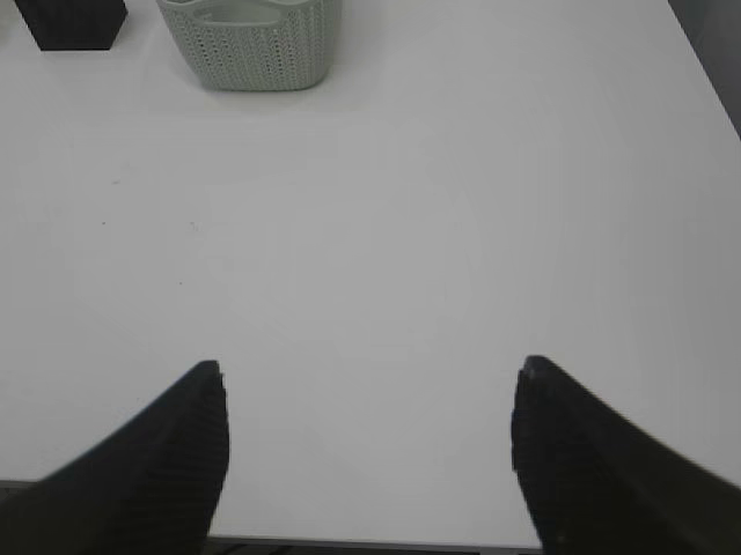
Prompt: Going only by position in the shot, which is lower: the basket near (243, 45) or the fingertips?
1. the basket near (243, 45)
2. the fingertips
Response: 2

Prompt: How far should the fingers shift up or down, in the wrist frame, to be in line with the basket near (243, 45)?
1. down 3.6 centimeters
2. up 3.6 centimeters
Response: 2

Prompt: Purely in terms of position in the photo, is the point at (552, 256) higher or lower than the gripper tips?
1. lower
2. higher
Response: 2

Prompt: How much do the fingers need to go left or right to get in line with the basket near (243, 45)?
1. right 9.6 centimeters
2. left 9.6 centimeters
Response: 2

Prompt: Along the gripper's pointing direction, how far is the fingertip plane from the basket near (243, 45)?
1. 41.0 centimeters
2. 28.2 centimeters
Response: 1

